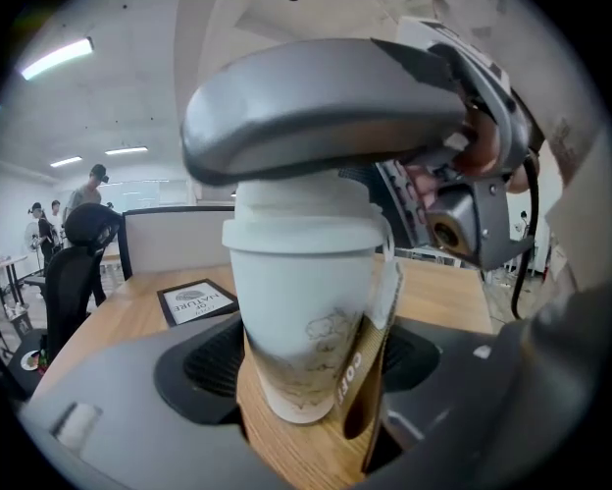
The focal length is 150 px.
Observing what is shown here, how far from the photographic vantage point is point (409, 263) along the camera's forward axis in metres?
0.648

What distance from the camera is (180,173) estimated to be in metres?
3.717

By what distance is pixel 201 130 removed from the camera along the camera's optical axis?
10.4 centimetres

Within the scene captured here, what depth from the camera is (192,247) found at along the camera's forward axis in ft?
1.757

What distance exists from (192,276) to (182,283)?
0.068 metres

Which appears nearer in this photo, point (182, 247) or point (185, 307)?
point (185, 307)

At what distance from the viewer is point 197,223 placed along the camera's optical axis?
53.7 centimetres

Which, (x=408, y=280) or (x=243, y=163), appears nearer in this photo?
(x=243, y=163)

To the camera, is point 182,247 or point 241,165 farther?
point 182,247

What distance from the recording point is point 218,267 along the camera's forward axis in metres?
0.568

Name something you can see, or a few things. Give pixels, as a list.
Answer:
- brown card sleeve [363,382]
- white bottle [303,319]

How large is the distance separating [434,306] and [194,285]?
64.1 centimetres

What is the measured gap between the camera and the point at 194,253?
0.542 meters

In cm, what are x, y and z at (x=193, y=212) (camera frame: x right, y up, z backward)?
(-46.8, 13.5, -52.2)

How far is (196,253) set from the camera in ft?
1.794

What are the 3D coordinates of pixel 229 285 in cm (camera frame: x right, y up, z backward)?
(-23.3, -12.2, -41.0)

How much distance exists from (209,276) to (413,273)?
0.770 meters

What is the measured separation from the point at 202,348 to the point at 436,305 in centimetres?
44.3
